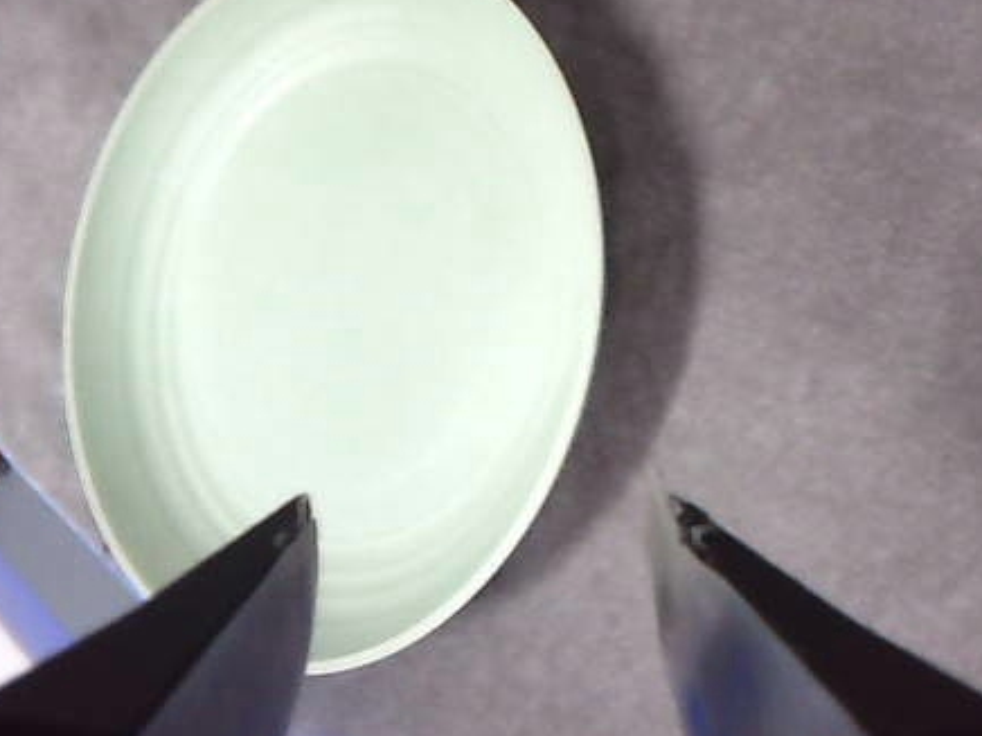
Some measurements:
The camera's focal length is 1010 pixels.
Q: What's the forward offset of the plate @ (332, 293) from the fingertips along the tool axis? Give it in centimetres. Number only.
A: 17.1
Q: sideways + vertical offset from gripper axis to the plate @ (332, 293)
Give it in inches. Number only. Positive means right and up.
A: [-1.8, -1.1]
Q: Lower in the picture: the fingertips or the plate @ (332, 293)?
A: the fingertips
